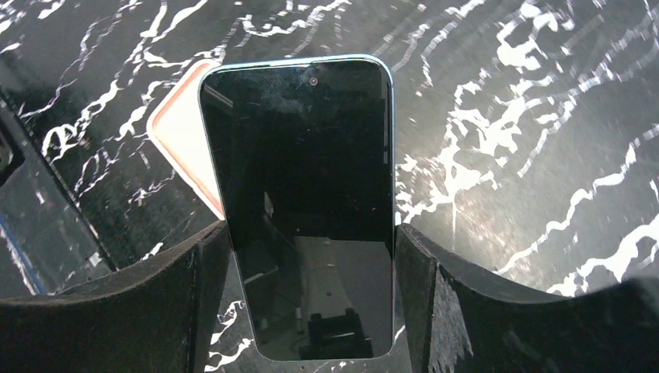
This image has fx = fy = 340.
[request] Tell me how far it is between the spot at pixel 157,313 and the spot at pixel 505,53.
a) 0.330 m
b) 0.231 m
[reply] b) 0.231 m
[request] How far does the camera sit from the spot at pixel 325,254?
a) 0.395 m
b) 0.090 m
c) 0.242 m
d) 0.148 m
[reply] d) 0.148 m
[request] Camera distance of the spot at pixel 17,158?
a) 0.152 m
b) 0.569 m
c) 0.294 m
[reply] c) 0.294 m
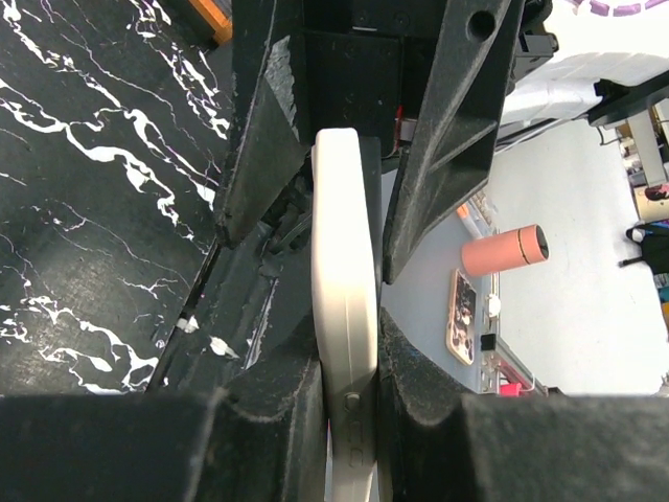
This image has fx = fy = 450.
[request] Tell me how far it is between the spot at pixel 141,436 and the spot at pixel 650,35.
a) 1.893 m
b) 0.928 m
c) 3.861 m
d) 0.455 m
[reply] d) 0.455 m
[request] How far does the camera sit from the spot at pixel 405,317?
a) 0.296 m
b) 0.594 m
[reply] b) 0.594 m
[request] Camera distance of the spot at pixel 650,35?
a) 0.646 m
b) 0.348 m
c) 1.198 m
[reply] b) 0.348 m
